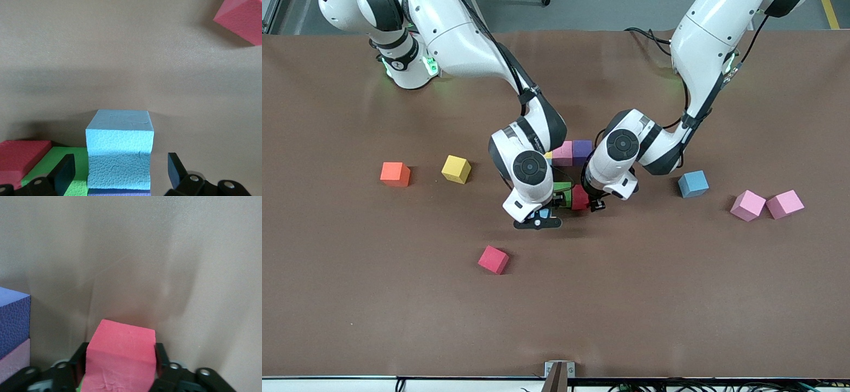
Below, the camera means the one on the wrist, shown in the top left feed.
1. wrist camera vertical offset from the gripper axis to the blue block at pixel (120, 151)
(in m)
up by 0.016 m
